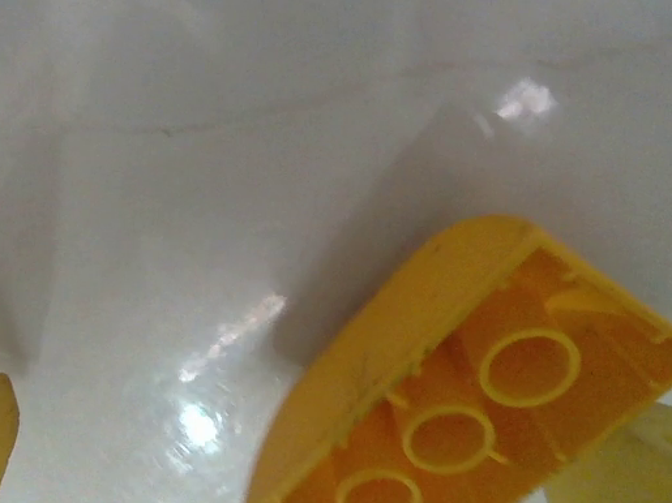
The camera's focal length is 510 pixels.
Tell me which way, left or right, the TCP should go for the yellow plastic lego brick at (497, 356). right
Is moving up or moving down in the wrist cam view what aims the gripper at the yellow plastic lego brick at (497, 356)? up
